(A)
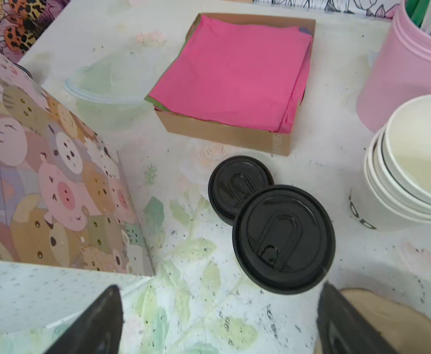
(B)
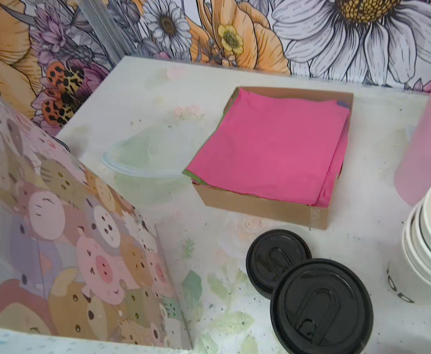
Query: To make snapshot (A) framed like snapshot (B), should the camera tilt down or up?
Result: up
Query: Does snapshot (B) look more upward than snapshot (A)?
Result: yes
